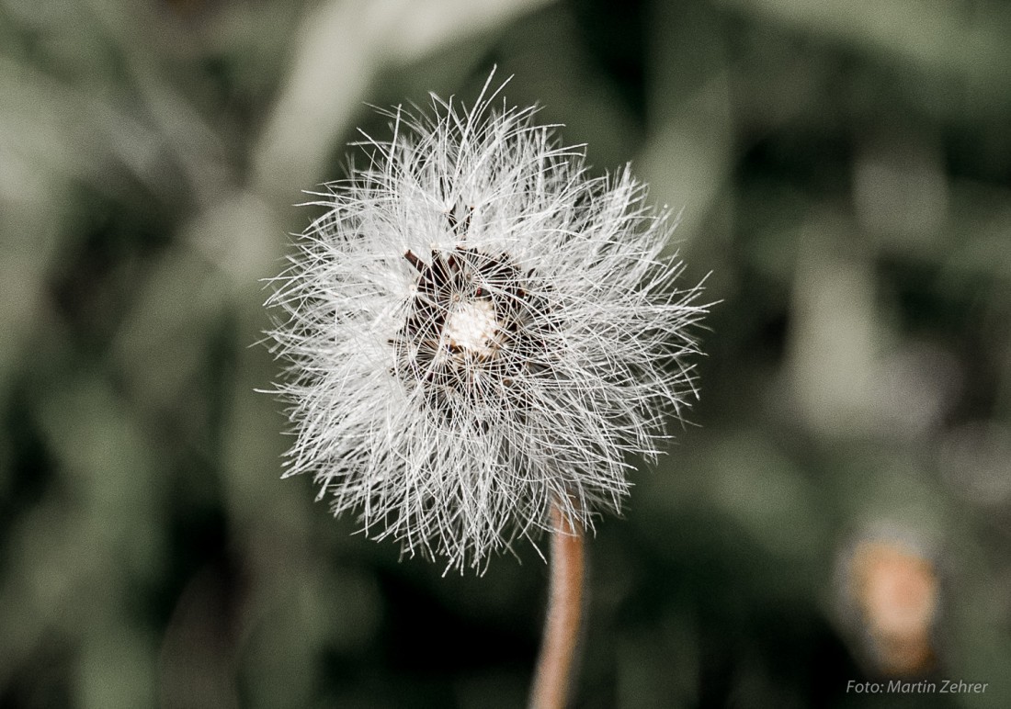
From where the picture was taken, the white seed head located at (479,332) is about 4 in away.
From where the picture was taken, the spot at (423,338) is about 4 in away.
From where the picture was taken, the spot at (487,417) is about 4 in away.
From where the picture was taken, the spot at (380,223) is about 4 in away.
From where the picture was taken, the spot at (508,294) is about 4 in away.
